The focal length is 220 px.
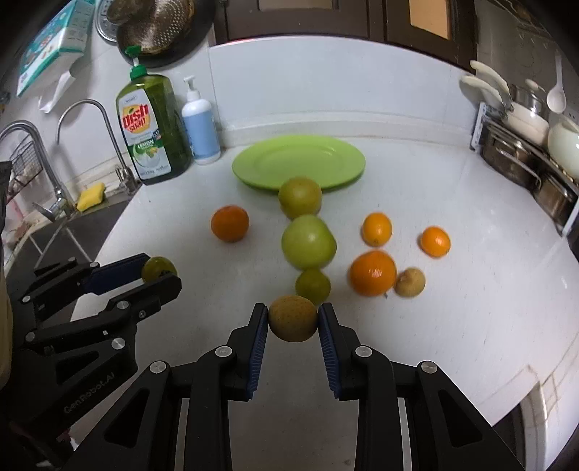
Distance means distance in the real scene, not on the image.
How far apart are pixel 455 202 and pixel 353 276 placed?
0.259 m

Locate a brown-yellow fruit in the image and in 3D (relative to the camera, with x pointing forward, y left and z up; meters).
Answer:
(293, 318), at (0.108, -0.001, -0.035)

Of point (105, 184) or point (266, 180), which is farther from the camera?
point (105, 184)

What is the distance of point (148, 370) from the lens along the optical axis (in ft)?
0.195

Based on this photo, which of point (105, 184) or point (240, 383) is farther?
point (105, 184)

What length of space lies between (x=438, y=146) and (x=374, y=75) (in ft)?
0.847

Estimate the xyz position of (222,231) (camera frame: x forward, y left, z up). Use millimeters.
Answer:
(226, 74, 18)

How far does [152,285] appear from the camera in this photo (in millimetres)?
112

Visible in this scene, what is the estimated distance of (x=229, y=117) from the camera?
42.2 centimetres

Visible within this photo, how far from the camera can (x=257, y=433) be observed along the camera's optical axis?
0.379 ft

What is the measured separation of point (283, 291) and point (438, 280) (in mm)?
157

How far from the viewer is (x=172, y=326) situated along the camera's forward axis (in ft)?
0.574

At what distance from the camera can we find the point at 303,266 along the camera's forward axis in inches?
7.62

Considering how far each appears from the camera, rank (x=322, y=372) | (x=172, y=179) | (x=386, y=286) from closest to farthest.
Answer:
(x=322, y=372) < (x=386, y=286) < (x=172, y=179)

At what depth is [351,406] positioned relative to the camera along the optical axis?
126 mm

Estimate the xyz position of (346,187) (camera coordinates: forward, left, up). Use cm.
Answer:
(31.4, -7.9, 9.1)

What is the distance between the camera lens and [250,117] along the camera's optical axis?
16.96 inches

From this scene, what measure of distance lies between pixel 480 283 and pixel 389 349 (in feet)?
0.466
